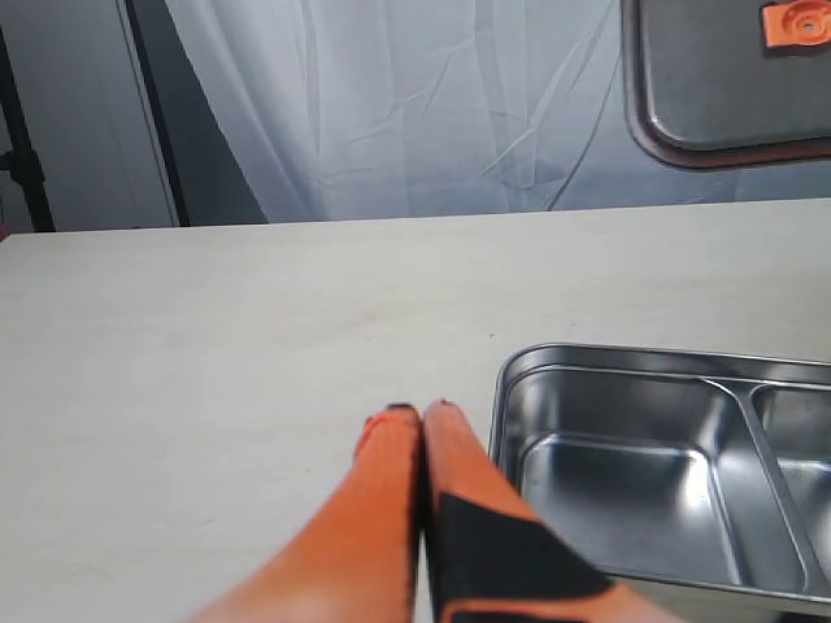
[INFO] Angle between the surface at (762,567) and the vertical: 3°
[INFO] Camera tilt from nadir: 58°
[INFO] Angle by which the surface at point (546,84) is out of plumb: 2°
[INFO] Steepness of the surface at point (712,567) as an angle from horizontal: 0°
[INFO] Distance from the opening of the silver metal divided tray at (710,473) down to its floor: 62 millimeters
